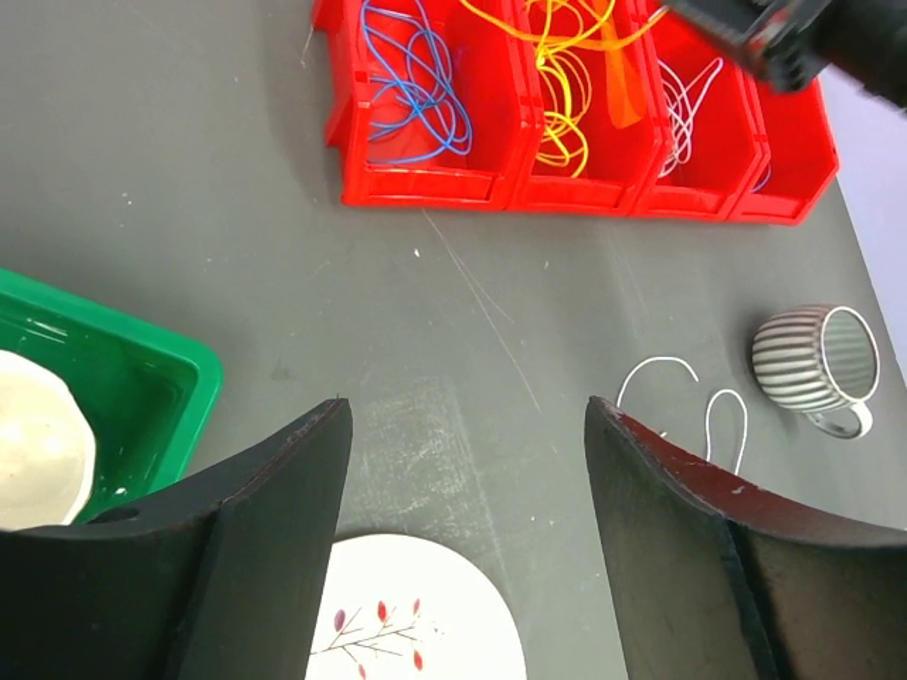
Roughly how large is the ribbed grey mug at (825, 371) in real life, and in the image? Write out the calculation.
Real size ≈ 10.9 cm
Endpoints: (756, 371), (879, 371)
Size in pixels = 879 − 756 = 123 px
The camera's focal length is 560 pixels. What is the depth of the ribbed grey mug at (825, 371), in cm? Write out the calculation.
Depth = focal length × real size / size in pixels = 560 × 10.9 / 123 = 49.6 cm
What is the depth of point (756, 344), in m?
0.527
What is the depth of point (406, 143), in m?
0.408
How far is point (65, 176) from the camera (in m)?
0.309
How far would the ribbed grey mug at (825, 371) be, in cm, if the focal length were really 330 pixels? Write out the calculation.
Depth = focal length × real size / size in pixels = 330 × 10.9 / 123 = 29.2 cm
